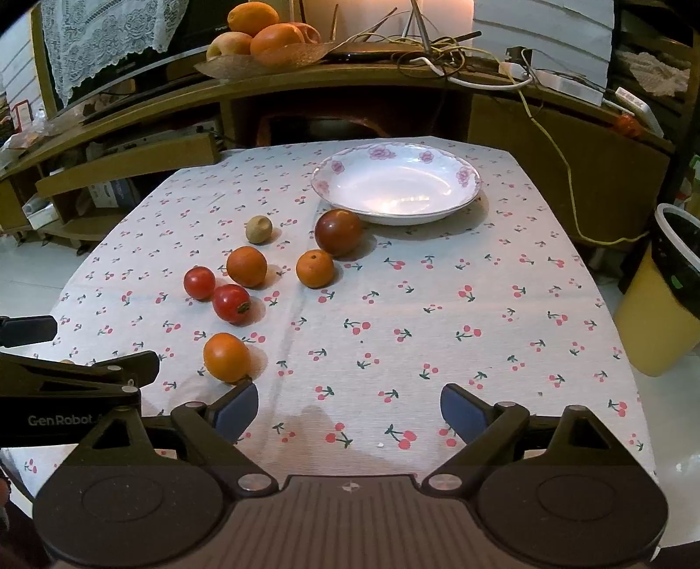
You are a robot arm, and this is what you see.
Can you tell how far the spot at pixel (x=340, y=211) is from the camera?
Approximately 264 mm

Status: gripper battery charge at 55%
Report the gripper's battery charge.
The gripper's battery charge is 55%.

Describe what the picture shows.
A gripper faces a table covered with a cherry-patterned cloth, holding several small round fruits and a white dish, with a cluttered wooden shelf behind.

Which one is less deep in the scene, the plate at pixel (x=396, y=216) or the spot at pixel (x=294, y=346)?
The spot at pixel (x=294, y=346)

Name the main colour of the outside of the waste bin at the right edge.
The outside of the bin is mainly yellow.

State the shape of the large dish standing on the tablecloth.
The dish is oval.

